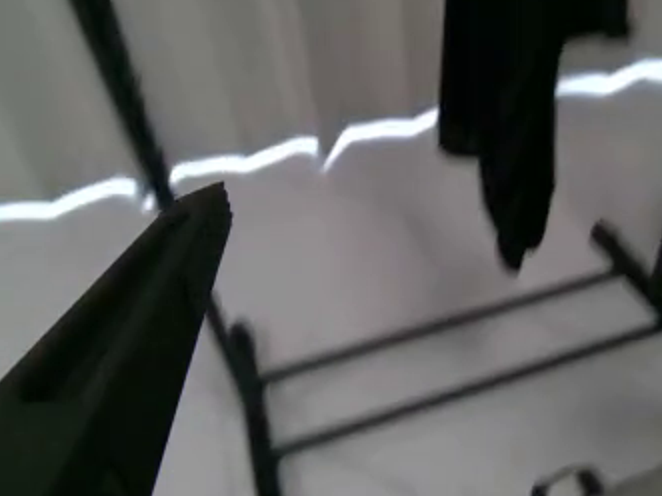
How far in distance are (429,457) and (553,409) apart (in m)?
0.21

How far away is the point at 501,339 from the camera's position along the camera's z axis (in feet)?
3.60

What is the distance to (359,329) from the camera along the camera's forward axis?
1167 millimetres

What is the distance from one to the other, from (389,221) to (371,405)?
44.5cm

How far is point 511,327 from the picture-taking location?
1.11 metres

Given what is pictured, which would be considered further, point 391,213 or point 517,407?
point 391,213

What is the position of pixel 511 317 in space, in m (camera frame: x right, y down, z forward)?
(0.321, 0.124, 1.133)

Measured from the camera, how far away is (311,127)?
5.092ft

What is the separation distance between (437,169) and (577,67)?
0.50m

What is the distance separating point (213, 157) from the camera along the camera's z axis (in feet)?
5.18

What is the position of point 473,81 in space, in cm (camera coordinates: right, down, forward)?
(15.7, -18.4, 69.7)

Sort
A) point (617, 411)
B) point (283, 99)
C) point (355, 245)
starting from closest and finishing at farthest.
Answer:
point (617, 411) < point (355, 245) < point (283, 99)

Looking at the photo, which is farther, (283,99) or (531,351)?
(283,99)

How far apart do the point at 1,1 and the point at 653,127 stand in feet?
4.61

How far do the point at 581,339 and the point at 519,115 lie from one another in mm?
556

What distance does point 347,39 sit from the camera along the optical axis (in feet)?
4.78

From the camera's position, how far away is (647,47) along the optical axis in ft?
5.22

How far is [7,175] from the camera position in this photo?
148.8 cm

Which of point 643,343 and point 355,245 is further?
point 355,245

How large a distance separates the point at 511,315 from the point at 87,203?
3.185 ft

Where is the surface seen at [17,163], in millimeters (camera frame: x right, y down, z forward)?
(-657, -182, 1474)

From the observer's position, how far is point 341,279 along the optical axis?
49.65 inches

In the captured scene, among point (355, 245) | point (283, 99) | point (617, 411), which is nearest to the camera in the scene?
point (617, 411)
